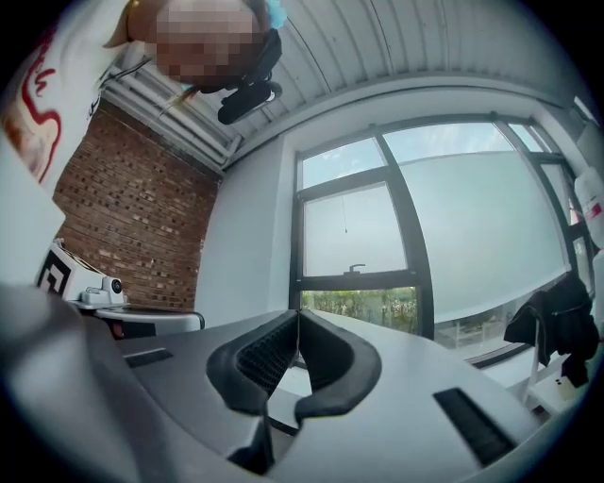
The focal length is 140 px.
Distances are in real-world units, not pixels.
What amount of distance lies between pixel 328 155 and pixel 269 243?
1297mm

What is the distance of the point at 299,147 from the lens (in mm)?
1647

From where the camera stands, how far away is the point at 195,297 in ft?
4.41

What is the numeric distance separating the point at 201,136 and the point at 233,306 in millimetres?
1853

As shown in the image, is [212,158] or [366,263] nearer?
[366,263]

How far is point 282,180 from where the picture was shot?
1274 mm

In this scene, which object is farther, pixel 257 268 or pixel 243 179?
pixel 243 179

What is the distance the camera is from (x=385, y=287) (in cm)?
83.8

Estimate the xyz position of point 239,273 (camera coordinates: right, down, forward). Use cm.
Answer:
(-49.2, 29.1, 109.1)

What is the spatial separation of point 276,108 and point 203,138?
38.07 inches

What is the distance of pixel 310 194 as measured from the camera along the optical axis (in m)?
1.37

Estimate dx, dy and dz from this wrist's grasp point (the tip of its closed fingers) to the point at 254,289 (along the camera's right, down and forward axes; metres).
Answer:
(-0.319, 0.320, 0.859)

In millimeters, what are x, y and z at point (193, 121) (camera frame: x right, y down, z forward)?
(-1380, -1518, 1284)

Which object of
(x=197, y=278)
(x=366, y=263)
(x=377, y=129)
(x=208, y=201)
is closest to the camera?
(x=366, y=263)

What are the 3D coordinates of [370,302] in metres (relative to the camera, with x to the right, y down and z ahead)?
(0.509, 0.469, 0.914)

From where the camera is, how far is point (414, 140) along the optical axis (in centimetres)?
106.9

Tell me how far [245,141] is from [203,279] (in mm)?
1855

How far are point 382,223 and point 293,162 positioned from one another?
1196mm

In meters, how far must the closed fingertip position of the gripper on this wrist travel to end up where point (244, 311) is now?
1.05

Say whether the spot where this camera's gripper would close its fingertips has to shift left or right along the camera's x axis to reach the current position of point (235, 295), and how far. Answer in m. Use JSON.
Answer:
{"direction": "left", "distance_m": 0.507}

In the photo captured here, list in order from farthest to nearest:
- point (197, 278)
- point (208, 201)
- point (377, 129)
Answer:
point (208, 201) > point (197, 278) > point (377, 129)

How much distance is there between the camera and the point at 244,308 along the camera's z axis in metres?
0.95

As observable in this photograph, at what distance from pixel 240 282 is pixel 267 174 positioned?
1.04 metres

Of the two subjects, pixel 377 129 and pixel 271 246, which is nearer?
pixel 271 246

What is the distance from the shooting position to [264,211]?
117.3 cm

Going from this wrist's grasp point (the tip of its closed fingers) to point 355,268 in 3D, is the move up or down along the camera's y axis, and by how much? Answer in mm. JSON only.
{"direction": "down", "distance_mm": 177}

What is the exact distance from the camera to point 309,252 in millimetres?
1233
